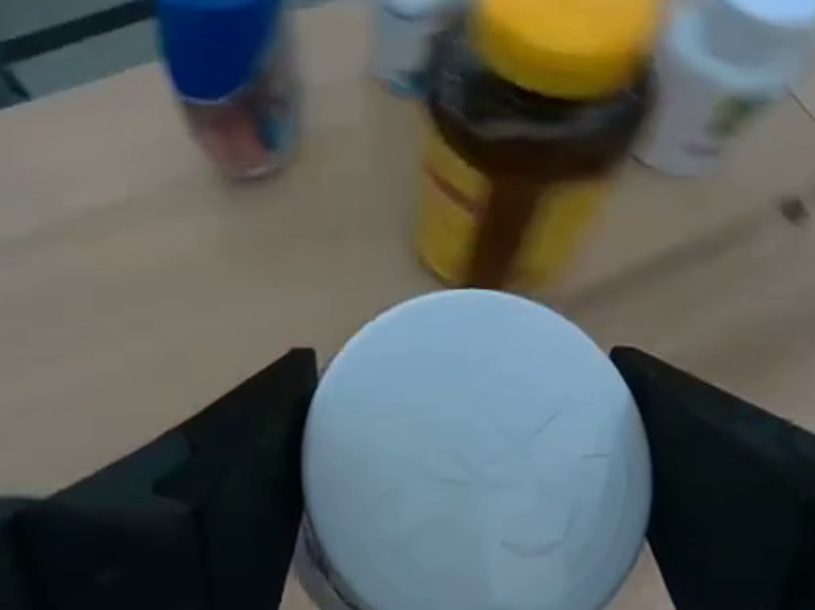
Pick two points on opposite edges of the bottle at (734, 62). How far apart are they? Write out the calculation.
Actual span ≈ 5.4 cm
Endpoints: (672, 20), (782, 94)
Span in the image = √((782 − 672)² + (94 − 20)²) = 133 px
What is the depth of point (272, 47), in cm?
23.4
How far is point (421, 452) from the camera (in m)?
0.08
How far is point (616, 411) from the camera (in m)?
0.09
